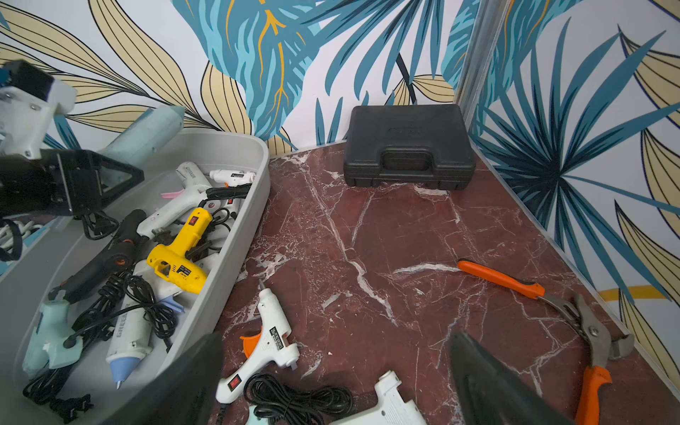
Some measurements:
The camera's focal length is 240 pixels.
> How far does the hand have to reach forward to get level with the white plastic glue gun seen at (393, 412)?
Around 0.082m forward.
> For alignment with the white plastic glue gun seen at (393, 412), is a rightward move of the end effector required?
yes
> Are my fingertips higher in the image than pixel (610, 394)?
Yes.
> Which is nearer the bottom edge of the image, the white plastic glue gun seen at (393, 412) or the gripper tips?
The white plastic glue gun seen at (393, 412) is nearer the bottom of the image than the gripper tips.
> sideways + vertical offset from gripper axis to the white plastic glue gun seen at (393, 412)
Go 0.065m right and 0.221m down.
